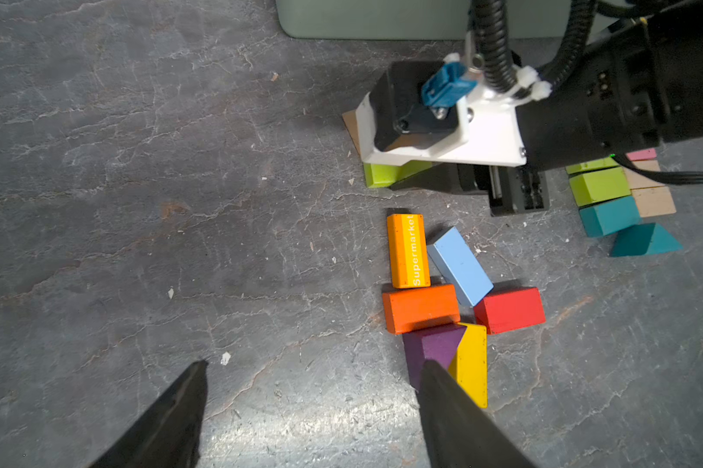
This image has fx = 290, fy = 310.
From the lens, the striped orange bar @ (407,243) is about two hundred forty-two millimetres away.
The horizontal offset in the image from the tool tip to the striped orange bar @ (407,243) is eighty millimetres right.
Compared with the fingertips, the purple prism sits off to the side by ninety-two millimetres right.
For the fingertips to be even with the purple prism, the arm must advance ninety-three millimetres.
